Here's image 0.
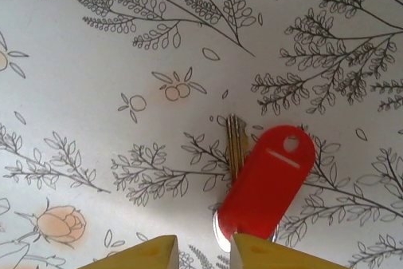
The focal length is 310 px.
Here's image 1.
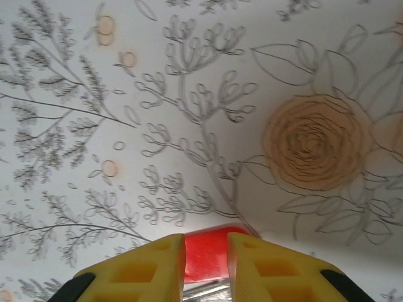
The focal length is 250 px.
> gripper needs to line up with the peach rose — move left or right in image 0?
left
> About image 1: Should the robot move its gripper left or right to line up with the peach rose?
right
